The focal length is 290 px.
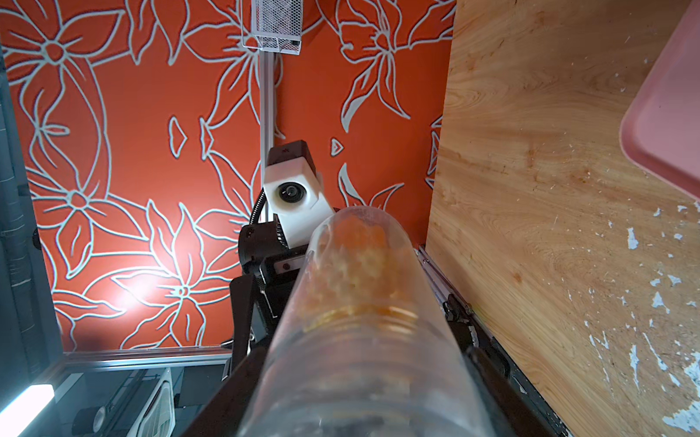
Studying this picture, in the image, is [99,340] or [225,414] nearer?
[225,414]

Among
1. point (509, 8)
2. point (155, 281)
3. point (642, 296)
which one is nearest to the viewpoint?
point (642, 296)

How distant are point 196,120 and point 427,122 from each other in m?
0.56

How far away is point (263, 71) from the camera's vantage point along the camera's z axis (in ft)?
2.13

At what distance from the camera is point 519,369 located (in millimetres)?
437

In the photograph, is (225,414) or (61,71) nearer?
(225,414)

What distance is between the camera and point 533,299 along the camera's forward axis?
1.329ft

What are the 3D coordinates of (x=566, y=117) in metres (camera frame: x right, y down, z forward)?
(0.270, -0.118, 0.343)

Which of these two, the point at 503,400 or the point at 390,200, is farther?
the point at 390,200

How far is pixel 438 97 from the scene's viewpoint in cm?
72.5

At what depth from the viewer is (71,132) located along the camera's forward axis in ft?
2.15

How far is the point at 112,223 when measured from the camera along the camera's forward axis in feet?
2.38

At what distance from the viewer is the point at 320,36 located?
654mm

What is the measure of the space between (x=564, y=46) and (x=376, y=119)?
0.44 meters

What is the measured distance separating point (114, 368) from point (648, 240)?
1.10 meters

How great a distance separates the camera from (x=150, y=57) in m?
0.63

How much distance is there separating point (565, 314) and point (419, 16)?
25.52 inches

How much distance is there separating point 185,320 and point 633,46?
1.00 m

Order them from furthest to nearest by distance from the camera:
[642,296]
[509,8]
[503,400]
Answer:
[509,8]
[642,296]
[503,400]

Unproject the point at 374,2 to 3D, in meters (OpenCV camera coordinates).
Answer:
(0.059, -0.467, 0.645)

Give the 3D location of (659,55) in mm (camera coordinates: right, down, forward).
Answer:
(276, -135, 235)

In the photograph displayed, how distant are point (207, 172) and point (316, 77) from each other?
336mm

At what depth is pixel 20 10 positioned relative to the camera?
0.58 meters
